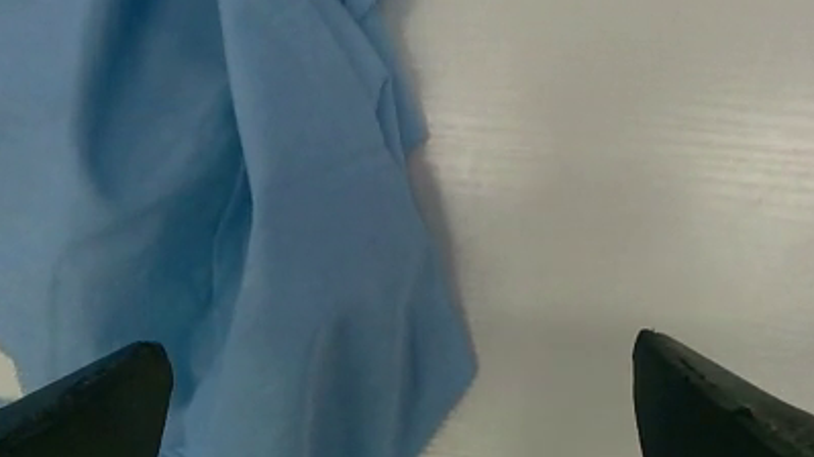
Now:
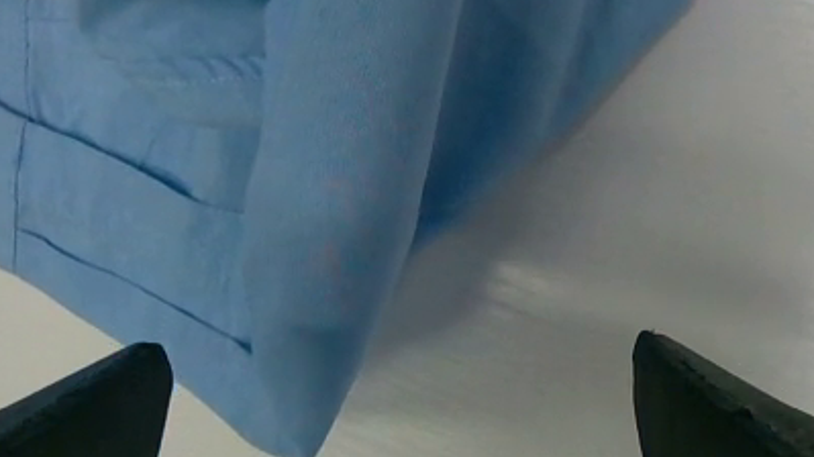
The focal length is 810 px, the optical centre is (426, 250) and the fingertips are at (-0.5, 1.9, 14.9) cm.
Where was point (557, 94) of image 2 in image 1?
[395, 442]
